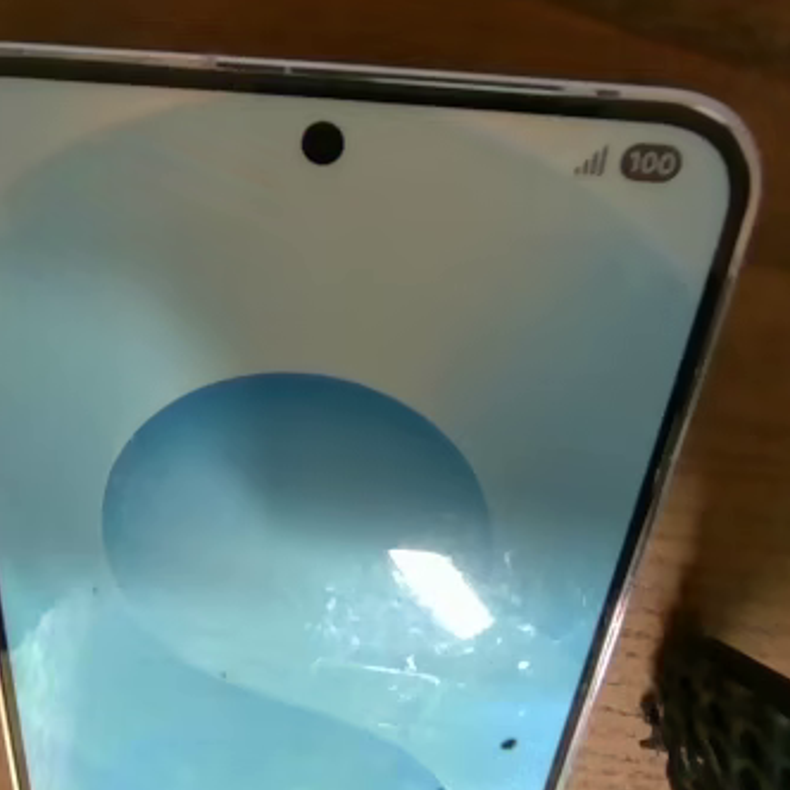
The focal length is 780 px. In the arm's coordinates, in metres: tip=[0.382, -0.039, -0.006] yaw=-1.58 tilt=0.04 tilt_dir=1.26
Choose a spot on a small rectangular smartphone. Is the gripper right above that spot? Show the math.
Small rectangular smartphone: at (334, 286)
Where the gripper would land: (281, 681)
Error right in the picture ≈ 0.005 m
Error up in the picture ≈ 0.052 m
Picture right, in the arm's axes = (cos(yaw), sin(yaw)) = (cos(-1.58), sin(-1.58)) = (-0.009, -1.000)
Picture up, in the arm's axes = (-sin(yaw), cos(yaw)) = (1.000, -0.009)
Move = error right * picture right + error up * picture up = 0.005 * (-0.009, -1.000) + 0.052 * (1.000, -0.009) = (0.052, -0.005) m
Target = tip + move = (0.382, -0.039) + (0.052, -0.005) = (0.434, -0.044) m
Distance to move = sqrt(0.052^2 + (-0.005)^2) = 0.052 m
Lined up (within 0.02 m)? 0.052 >= 0.02, so no
